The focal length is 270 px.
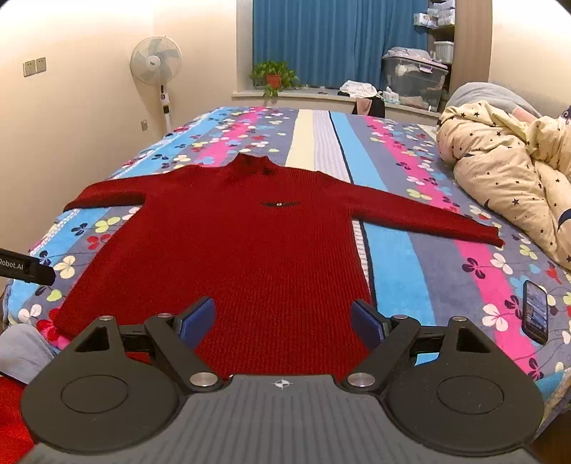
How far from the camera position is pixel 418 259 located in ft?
1.524

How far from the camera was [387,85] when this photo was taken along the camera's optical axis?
2.057 metres

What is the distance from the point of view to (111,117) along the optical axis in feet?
4.963

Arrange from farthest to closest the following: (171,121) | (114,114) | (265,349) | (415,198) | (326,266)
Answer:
(171,121) → (114,114) → (415,198) → (326,266) → (265,349)

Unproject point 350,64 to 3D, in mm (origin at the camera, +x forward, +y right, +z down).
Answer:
(2199, 688, -1747)

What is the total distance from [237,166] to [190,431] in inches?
27.69

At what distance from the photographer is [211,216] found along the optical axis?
21.09 inches

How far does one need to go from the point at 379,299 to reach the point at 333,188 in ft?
1.120

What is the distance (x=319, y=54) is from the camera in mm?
2196

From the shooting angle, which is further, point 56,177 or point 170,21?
point 170,21

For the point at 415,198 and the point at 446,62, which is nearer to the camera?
the point at 415,198

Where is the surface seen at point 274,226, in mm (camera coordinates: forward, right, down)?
(515, -15, -25)

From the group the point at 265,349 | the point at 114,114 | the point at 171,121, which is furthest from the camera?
the point at 171,121

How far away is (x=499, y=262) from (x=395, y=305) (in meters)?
0.339

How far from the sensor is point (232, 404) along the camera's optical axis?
4.9 centimetres

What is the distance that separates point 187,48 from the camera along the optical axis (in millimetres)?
1703

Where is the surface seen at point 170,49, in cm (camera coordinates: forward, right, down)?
(150.4, -83.9, -142.8)

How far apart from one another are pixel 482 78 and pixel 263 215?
2.446 m

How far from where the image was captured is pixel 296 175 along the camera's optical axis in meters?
0.676

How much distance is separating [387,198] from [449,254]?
213 millimetres

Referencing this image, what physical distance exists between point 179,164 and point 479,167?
98.1 centimetres

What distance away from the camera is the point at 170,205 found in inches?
22.01

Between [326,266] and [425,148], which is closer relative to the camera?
[326,266]
